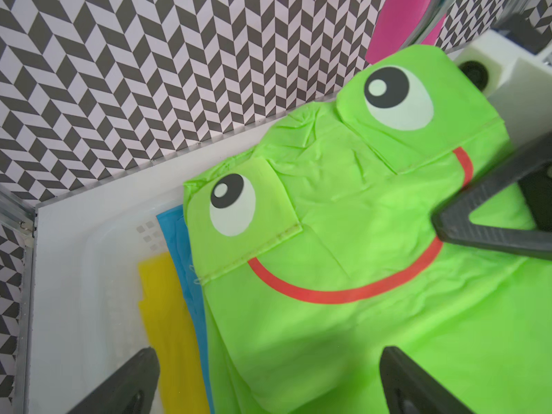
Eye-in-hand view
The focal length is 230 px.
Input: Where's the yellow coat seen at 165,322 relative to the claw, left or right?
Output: left
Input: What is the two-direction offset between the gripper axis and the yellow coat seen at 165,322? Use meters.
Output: 0.102 to the left and 0.149 down
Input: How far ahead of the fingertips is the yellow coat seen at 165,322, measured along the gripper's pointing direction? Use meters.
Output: 0.133
